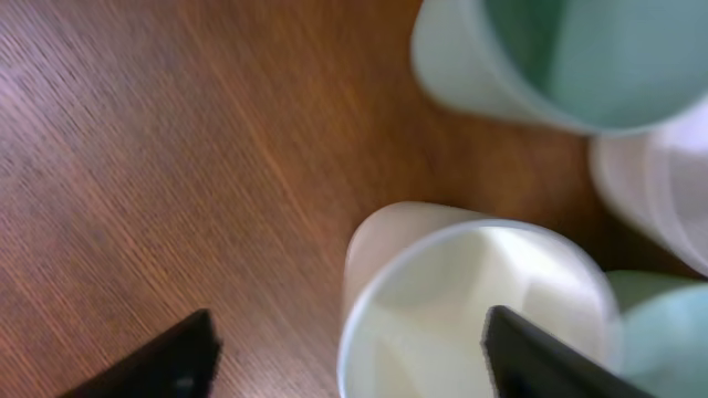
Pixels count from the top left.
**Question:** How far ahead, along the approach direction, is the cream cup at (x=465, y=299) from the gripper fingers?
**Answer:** The remaining forward travel before the fingers are even with the cream cup at (x=465, y=299) is 6.4 centimeters.

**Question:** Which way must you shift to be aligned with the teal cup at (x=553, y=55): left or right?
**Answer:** With the gripper as reference, the teal cup at (x=553, y=55) sits to the right.

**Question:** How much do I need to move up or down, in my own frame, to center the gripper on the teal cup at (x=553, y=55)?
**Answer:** From the hand camera's perspective, the teal cup at (x=553, y=55) is offset from the gripper centerline by 6.0 centimeters up.

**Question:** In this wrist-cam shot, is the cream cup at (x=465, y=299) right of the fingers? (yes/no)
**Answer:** Yes

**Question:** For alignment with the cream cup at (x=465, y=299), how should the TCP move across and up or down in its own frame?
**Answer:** The alignment correction needed for the cream cup at (x=465, y=299) in the gripper's frame is 5.4 centimeters right and 4.7 centimeters down.

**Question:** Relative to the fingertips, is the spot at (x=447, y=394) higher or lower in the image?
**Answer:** In the image, the spot at (x=447, y=394) appears lower than the fingertips.

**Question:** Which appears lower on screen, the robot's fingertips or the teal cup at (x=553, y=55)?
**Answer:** In the 2D image, the robot's fingertips appear lower than the teal cup at (x=553, y=55).

